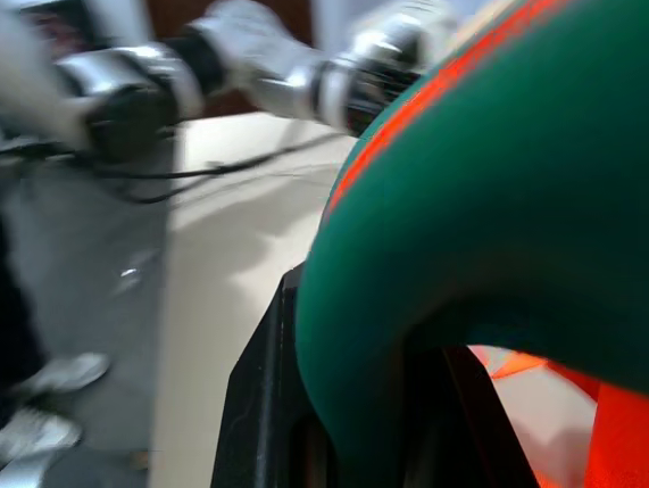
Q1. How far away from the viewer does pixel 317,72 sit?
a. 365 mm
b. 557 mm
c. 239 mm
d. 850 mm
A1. a

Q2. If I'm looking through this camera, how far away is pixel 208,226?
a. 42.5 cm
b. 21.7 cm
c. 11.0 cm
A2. a

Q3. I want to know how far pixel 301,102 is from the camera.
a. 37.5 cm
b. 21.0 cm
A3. a

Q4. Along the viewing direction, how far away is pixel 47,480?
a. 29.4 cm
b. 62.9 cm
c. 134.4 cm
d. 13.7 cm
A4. a

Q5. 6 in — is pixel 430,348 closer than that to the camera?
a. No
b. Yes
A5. b

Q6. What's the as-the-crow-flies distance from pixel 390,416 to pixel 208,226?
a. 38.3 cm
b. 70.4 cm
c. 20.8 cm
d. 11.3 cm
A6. a

